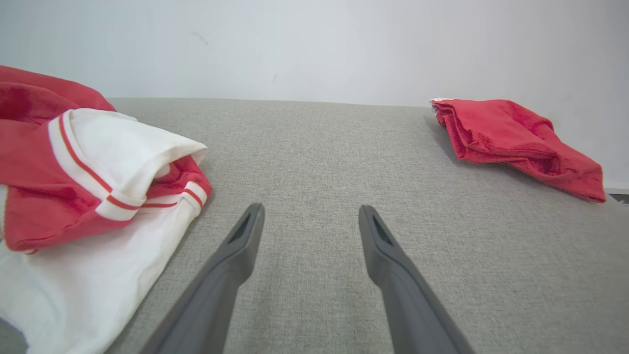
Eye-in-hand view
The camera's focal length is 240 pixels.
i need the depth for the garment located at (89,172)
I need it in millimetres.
168 millimetres
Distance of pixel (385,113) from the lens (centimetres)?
36.5 centimetres
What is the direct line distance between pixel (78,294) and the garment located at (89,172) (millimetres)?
82 millimetres
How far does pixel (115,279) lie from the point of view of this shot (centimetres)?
14.8 centimetres
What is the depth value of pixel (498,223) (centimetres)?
19.4 centimetres
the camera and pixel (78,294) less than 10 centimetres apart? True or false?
false
